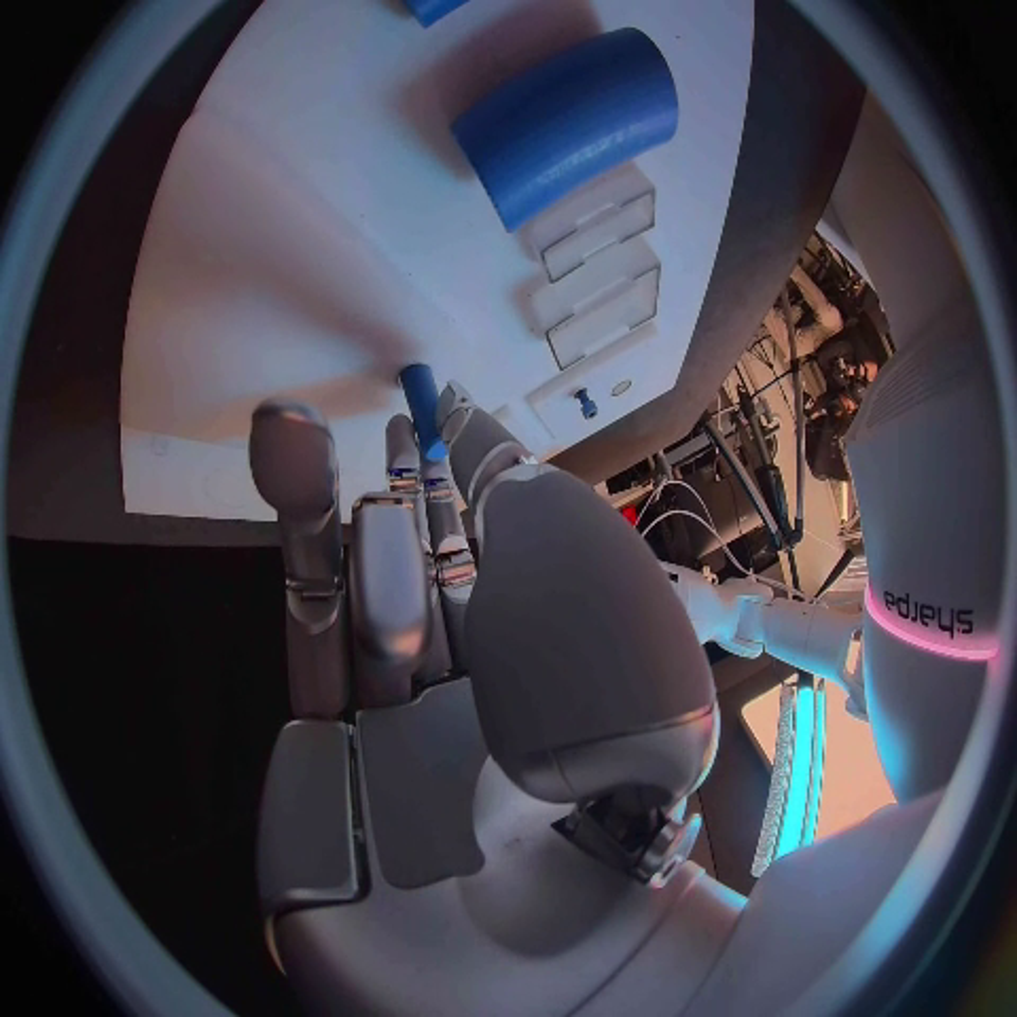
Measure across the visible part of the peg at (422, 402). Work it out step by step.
Physical size ~ 4.4 cm
Edge pixels: (412, 364), (439, 460)
Size in pixels = sqrt((439 - 412)**2 + (460 - 364)**2) = 100 px
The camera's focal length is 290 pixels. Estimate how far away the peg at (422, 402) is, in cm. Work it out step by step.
Depth = focal length * physical size / size in pixels = 290 * 4.4 / 100 = 12.8 cm
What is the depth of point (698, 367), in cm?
29.7
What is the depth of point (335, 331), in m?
0.10
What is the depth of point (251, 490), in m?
0.17
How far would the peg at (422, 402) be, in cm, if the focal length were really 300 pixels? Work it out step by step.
Depth = focal length * physical size / size in pixels = 300 * 4.4 / 100 = 13.2 cm
